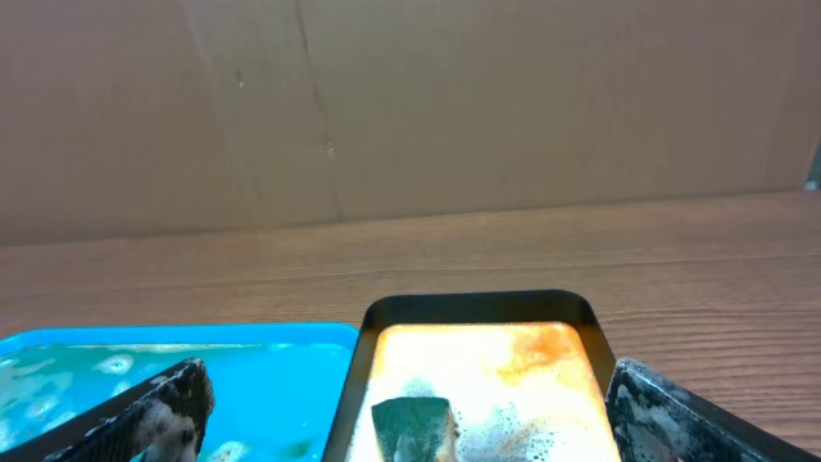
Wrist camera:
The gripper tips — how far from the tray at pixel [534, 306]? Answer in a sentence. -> Right now, the tray at pixel [534, 306] is 296mm from the gripper tips.
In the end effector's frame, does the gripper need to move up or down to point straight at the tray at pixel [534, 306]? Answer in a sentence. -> To aim directly at the tray at pixel [534, 306], the end effector must shift, in its own frame, down.
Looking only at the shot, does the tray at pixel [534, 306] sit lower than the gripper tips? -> No.
